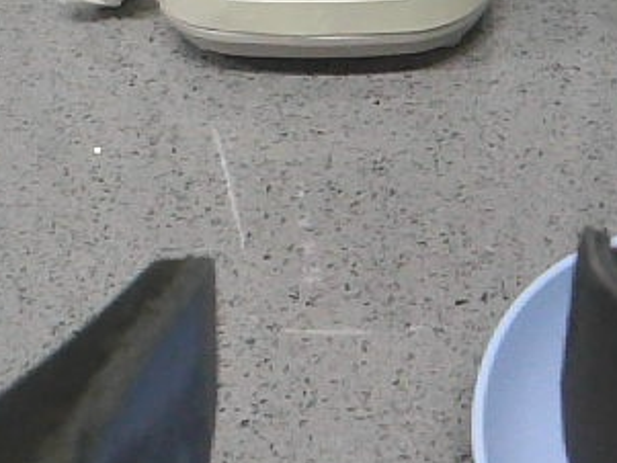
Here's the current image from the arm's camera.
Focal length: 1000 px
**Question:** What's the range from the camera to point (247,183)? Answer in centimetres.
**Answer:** 39.3 centimetres

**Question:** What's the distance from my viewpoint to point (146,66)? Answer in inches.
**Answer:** 17.6 inches

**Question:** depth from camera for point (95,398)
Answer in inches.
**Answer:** 3.4 inches

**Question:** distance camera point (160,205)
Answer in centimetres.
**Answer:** 38.9 centimetres

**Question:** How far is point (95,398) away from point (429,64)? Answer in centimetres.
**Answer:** 36.2 centimetres

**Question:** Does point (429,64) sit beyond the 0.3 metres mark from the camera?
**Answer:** yes

